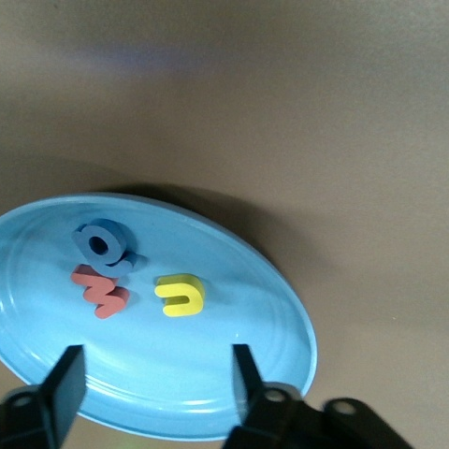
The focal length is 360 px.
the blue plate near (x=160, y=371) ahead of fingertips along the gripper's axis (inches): 2.7
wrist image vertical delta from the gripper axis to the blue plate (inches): down 1.8
